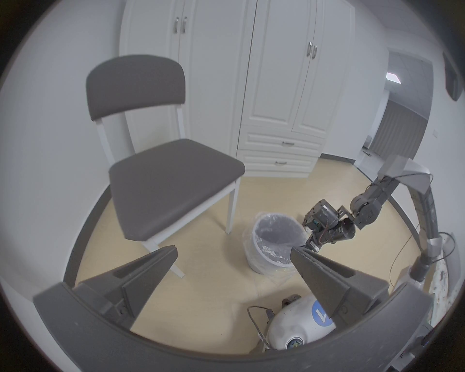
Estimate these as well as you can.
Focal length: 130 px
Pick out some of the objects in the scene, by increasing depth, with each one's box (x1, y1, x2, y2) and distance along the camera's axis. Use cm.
gray chair: [86, 55, 245, 252], 27.6 cm
white trash can: [243, 213, 309, 284], 50.7 cm

